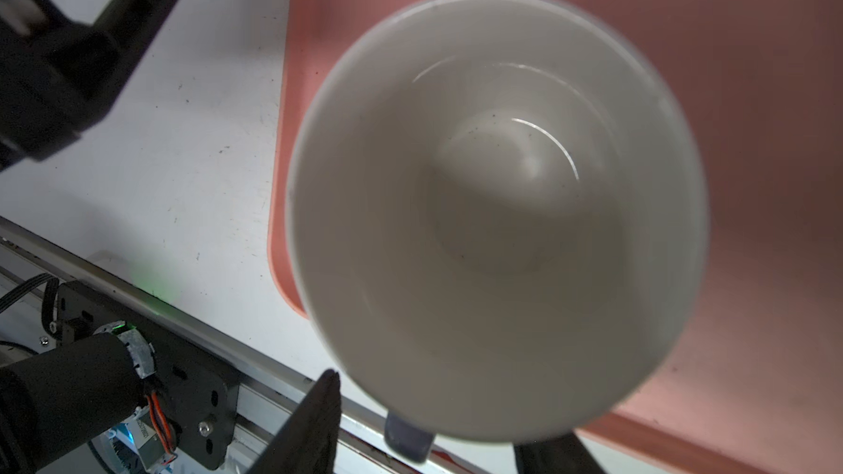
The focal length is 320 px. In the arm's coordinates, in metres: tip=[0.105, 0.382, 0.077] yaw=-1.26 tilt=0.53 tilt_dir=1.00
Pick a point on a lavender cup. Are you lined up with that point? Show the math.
Lavender cup: at (497, 218)
Spot straight below the gripper: (472, 307)
Gap right in the picture ≈ 0.014 m
Gap up in the picture ≈ 0.043 m
Picture right, in the arm's axes = (cos(yaw), sin(yaw)) = (cos(-1.26), sin(-1.26)) = (0.306, -0.952)
Picture up, in the arm's axes = (-sin(yaw), cos(yaw)) = (0.952, 0.306)
Move = gap right × picture right + gap up × picture up = 0.014 × (0.306, -0.952) + 0.043 × (0.952, 0.306) = (0.045, 0.000) m
New position = tip + move = (0.105, 0.382) + (0.045, 0.000) = (0.150, 0.382) m
Distance to move = √(0.045² + 0.000²) = 0.045 m
Lined up (within 0.02 m)? 0.045 ≥ 0.02, so no
